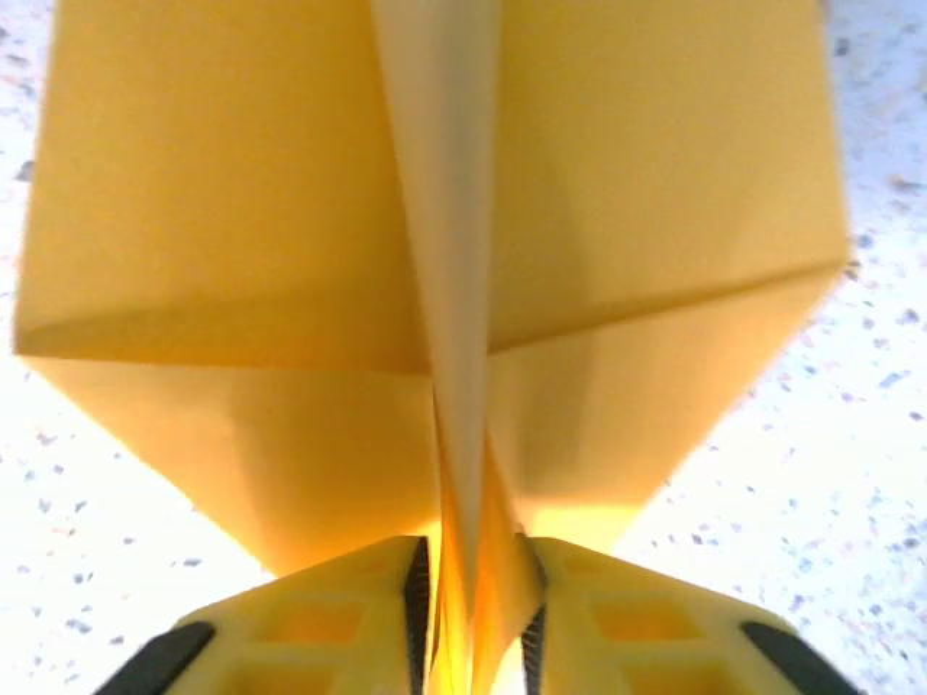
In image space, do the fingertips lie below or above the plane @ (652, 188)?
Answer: below
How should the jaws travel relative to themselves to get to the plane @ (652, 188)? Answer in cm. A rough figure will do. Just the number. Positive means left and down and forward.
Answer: -3, -6, +2
